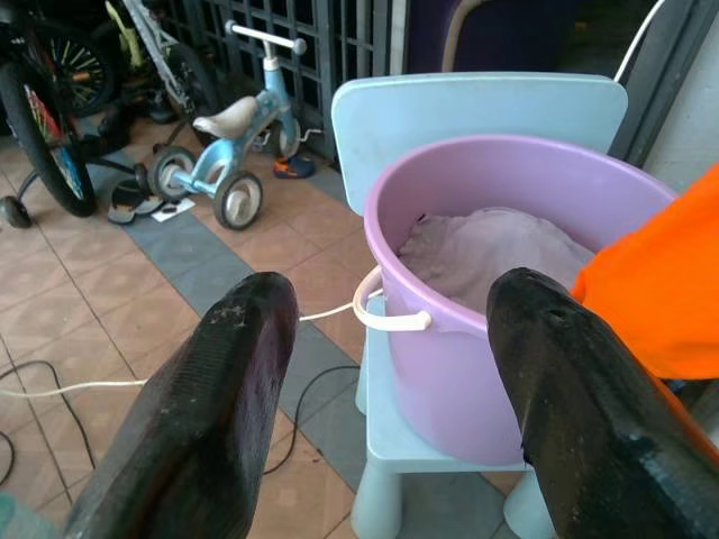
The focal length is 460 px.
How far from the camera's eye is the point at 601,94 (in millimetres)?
575

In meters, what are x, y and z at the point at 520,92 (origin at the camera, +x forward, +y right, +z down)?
(0.573, 0.200, -0.223)

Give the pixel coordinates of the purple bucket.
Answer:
(449,382)

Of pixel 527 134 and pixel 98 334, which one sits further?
pixel 98 334

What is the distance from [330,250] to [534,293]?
1209 mm

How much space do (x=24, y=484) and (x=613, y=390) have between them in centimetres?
110.0

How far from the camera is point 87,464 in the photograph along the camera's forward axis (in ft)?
2.86

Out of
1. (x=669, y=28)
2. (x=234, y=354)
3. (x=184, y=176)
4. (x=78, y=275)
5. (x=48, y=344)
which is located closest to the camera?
(x=234, y=354)

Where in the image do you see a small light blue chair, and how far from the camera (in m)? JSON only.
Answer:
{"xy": [473, 108], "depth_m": 0.582}

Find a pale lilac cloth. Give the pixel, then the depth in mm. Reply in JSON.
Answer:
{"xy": [494, 243], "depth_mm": 516}

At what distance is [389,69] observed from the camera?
1363mm

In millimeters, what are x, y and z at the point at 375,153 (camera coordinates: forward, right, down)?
(607, 18, -154)

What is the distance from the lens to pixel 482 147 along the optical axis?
572 millimetres

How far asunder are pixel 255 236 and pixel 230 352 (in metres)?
1.31

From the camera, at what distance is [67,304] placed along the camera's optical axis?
1157 mm

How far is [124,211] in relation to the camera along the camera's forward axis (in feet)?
4.57

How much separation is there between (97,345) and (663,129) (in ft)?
4.29

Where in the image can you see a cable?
[67, 389]

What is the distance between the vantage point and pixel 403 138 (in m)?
0.60

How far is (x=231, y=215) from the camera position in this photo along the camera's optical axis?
4.259ft

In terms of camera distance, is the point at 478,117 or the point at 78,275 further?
the point at 78,275
